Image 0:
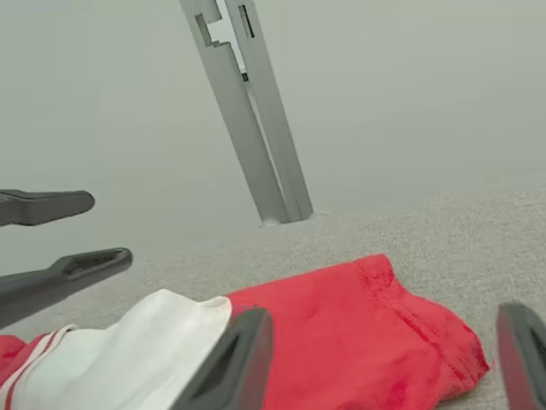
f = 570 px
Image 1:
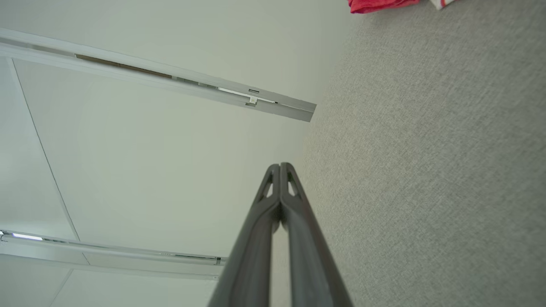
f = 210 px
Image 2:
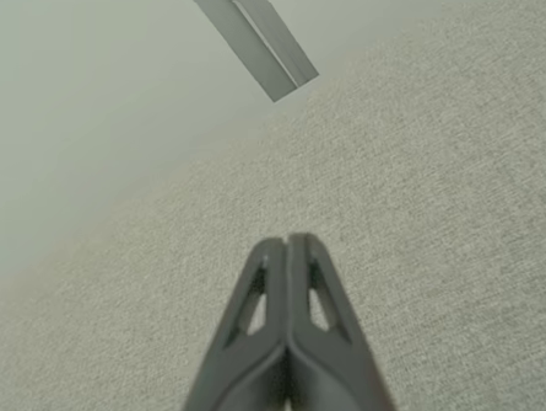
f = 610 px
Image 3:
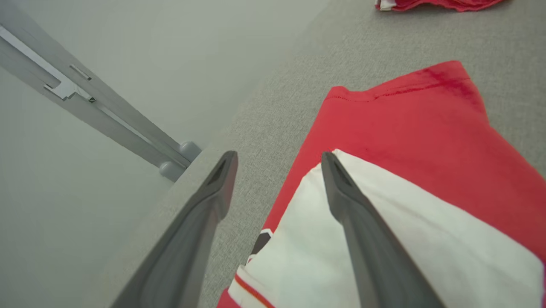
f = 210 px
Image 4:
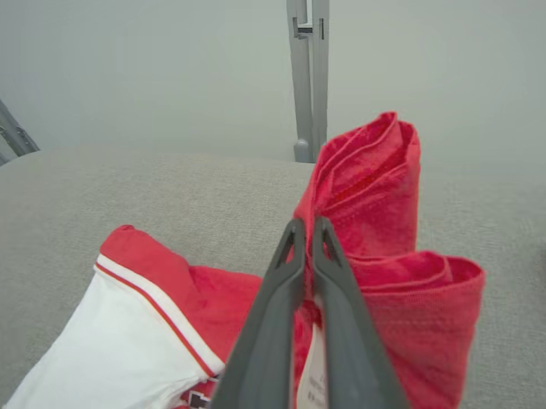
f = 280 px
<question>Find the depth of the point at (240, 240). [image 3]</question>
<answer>around 17.6 cm</answer>
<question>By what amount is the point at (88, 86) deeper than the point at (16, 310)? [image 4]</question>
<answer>around 51.7 cm</answer>
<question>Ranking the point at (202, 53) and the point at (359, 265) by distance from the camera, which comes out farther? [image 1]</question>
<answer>the point at (202, 53)</answer>
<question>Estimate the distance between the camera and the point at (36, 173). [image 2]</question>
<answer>around 92.0 cm</answer>
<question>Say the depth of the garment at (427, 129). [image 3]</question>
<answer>around 15.4 cm</answer>
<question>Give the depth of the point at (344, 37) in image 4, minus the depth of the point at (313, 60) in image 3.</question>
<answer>20.6 cm</answer>
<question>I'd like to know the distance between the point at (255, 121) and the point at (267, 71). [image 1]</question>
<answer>around 19.1 cm</answer>
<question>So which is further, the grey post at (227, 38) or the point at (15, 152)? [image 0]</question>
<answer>the point at (15, 152)</answer>
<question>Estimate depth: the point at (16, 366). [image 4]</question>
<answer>around 24.2 cm</answer>
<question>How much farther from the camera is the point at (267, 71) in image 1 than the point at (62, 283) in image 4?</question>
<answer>38.6 cm</answer>
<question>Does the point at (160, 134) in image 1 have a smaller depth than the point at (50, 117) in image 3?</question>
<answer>no</answer>
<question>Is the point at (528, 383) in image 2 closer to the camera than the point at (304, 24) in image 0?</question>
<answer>yes</answer>
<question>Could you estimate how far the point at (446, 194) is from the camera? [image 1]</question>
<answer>around 14.4 cm</answer>
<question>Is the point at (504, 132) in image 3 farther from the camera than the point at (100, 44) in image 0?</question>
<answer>no</answer>
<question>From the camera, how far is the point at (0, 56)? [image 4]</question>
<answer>around 81.3 cm</answer>
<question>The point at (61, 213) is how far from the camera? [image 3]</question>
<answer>around 40.5 cm</answer>
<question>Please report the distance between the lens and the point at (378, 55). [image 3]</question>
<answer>around 25.6 cm</answer>
